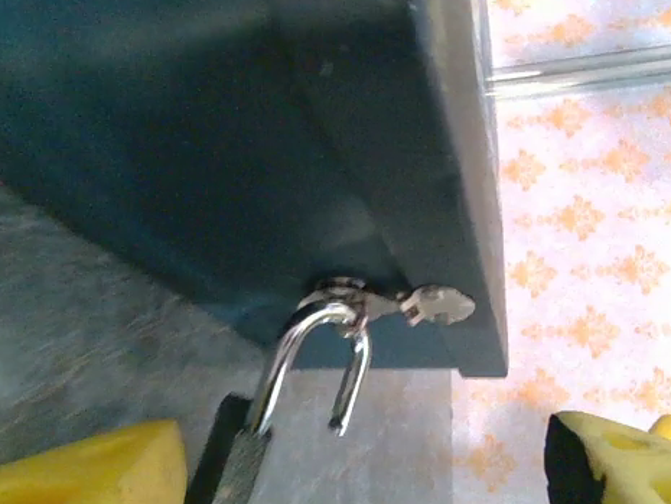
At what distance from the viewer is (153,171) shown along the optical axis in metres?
0.09

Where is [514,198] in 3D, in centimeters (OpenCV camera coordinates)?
(23.1, -6.9, 71.9)

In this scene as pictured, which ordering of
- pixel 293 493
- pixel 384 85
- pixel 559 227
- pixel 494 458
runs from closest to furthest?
pixel 384 85 → pixel 293 493 → pixel 494 458 → pixel 559 227

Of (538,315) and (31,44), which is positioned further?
(538,315)

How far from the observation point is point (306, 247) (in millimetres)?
107

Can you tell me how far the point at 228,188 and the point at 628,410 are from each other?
638 mm

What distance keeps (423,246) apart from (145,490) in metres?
0.06

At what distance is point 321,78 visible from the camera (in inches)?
2.41

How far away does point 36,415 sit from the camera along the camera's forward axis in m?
0.10

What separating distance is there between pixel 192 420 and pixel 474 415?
560mm

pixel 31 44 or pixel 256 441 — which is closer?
pixel 31 44

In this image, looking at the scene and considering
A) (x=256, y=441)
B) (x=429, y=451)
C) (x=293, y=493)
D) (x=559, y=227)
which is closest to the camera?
(x=256, y=441)

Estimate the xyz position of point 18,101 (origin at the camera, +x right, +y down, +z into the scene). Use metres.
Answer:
(-0.041, -0.019, 0.074)

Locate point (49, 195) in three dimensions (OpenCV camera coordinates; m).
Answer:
(-0.048, -0.010, 0.097)

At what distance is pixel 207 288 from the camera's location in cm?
13.4

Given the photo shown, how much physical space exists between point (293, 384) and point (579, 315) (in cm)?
53.6

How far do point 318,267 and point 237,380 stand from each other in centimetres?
6.5

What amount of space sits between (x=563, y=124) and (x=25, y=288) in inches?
29.29

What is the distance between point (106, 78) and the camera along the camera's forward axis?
6.8 centimetres

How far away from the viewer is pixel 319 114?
0.220 feet

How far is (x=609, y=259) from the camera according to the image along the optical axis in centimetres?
65.8

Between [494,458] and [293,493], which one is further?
[494,458]

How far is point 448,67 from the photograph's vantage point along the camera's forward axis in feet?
0.21
